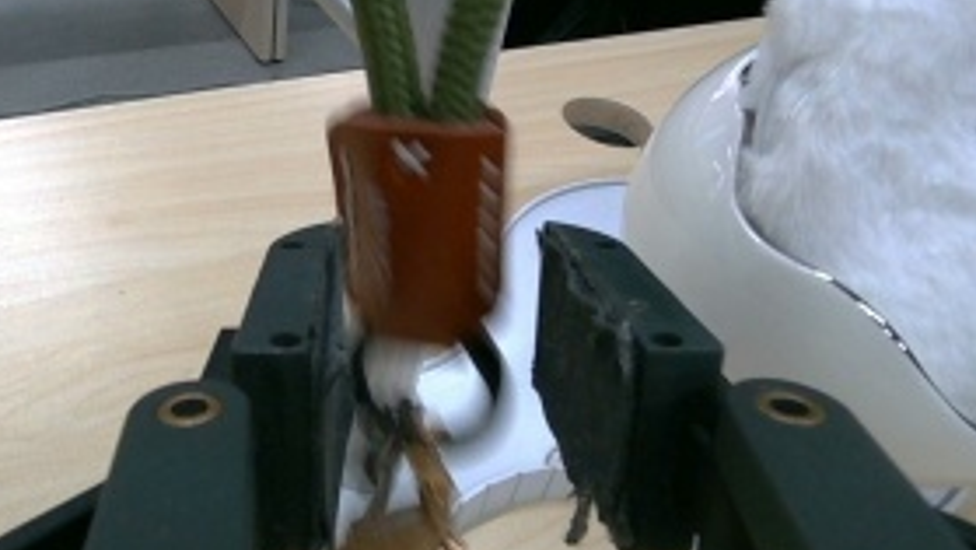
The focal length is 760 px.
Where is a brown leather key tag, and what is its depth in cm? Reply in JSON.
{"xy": [421, 169], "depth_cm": 8.3}
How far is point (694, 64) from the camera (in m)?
0.478
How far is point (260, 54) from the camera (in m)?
1.810
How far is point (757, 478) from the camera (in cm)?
6.0
